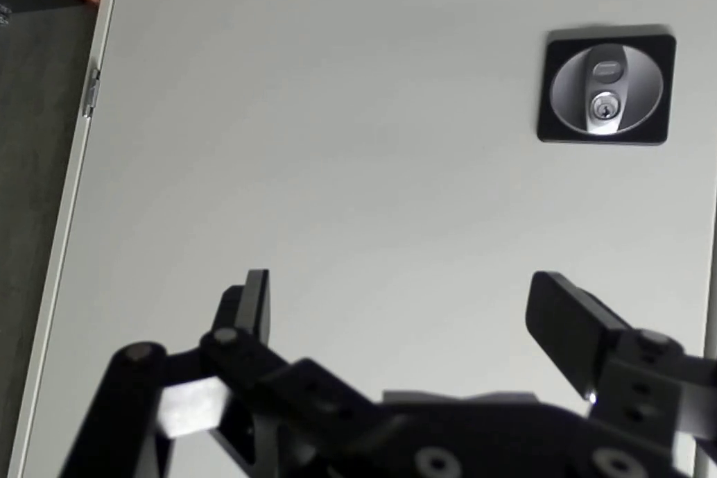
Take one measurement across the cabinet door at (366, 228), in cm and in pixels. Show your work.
Physical span ≈ 63.4 cm
Endpoints: (57, 228), (712, 228)
Apparent span = 712 − 57 = 655 px
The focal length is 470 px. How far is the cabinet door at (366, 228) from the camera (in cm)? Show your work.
Distance = focal length × physical span / apparent span = 470 × 63.4 / 655 = 45.5 cm
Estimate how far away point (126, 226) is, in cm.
53.8
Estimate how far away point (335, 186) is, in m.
0.446
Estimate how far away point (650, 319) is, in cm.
34.0
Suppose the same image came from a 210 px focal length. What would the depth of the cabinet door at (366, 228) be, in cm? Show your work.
Distance = focal length × physical span / apparent span = 210 × 63.4 / 655 = 20.3 cm
